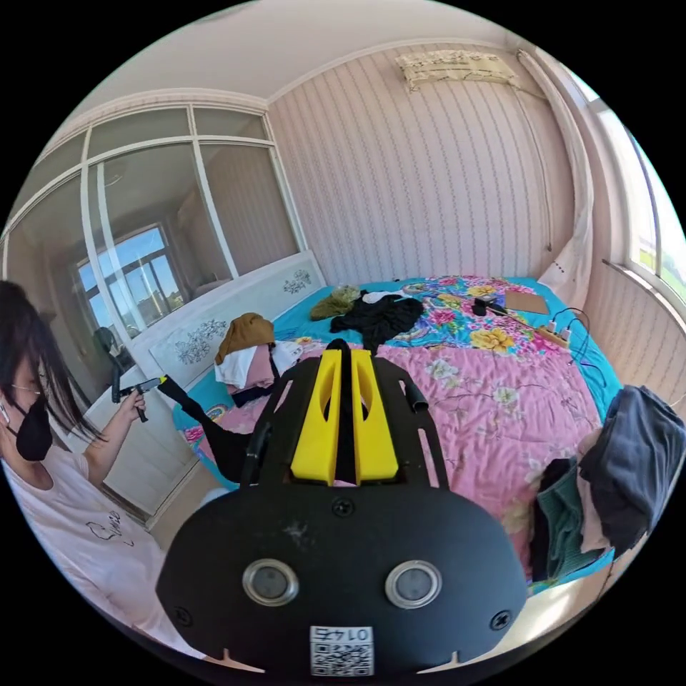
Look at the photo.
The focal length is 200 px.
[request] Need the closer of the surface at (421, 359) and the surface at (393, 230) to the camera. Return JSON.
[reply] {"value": "surface at (421, 359)"}
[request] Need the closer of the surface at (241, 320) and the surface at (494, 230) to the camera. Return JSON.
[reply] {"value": "surface at (241, 320)"}
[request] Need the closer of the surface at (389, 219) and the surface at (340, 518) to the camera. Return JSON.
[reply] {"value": "surface at (340, 518)"}
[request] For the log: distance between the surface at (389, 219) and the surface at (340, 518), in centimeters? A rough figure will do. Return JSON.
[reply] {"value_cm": 185}
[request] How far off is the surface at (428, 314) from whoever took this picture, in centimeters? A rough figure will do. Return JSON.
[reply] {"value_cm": 105}
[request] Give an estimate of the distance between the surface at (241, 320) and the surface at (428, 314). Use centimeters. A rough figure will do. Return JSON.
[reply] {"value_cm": 95}
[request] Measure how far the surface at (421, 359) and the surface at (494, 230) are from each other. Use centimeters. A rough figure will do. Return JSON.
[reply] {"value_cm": 132}
